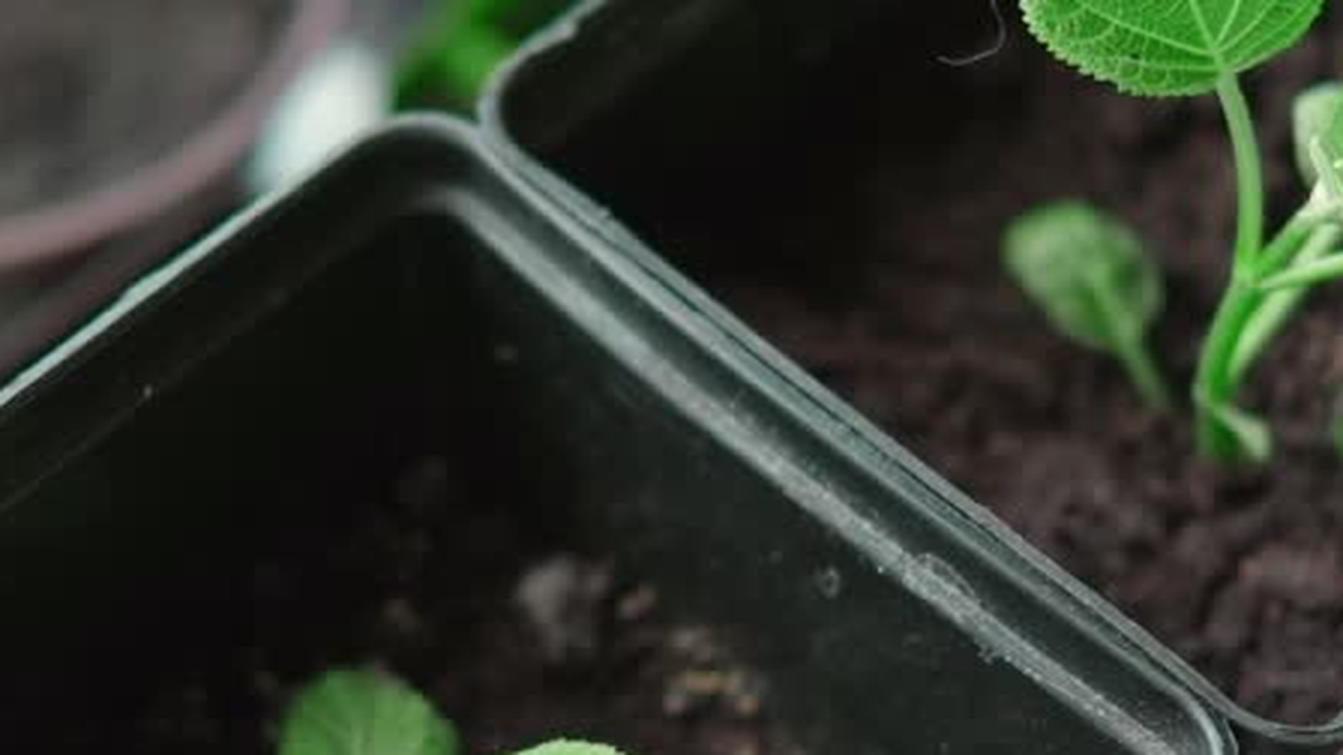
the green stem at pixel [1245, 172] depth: 293 mm
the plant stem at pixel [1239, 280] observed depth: 301 mm
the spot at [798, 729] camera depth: 320 mm
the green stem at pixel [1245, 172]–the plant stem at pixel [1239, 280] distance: 11 mm
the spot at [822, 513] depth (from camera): 297 mm
